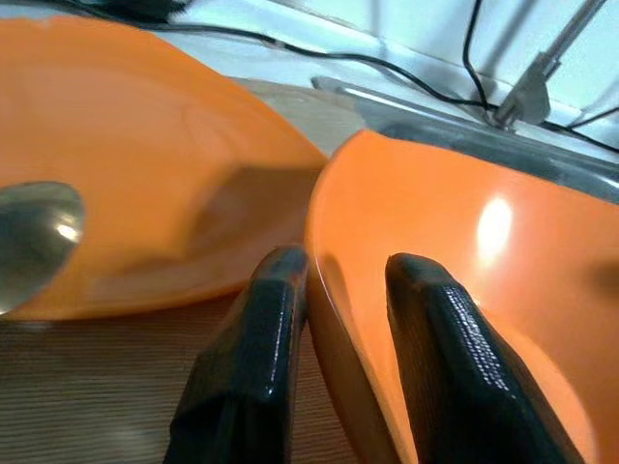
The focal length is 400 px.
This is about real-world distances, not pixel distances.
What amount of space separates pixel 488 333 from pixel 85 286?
125 millimetres

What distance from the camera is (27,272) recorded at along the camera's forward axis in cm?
12.8

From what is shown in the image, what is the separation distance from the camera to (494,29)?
476mm

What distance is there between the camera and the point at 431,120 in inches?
17.00

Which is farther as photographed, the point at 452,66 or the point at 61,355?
the point at 452,66

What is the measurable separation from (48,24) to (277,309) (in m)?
0.284

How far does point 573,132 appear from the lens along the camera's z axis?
591 mm

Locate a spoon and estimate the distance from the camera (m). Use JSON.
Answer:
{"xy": [34, 242], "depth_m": 0.135}

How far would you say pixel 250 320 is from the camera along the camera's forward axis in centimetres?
6.7

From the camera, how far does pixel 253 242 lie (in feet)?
0.587

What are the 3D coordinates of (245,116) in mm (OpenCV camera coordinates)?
(-46, -79, 262)

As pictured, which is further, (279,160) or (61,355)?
(279,160)

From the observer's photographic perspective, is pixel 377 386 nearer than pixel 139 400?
Yes

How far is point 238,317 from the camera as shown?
69mm

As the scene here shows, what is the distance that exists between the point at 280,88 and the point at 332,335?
275 millimetres

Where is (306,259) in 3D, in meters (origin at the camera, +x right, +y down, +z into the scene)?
(-0.002, 0.006, 0.098)

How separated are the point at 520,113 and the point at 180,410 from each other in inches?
19.80

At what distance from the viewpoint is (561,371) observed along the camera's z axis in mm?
180
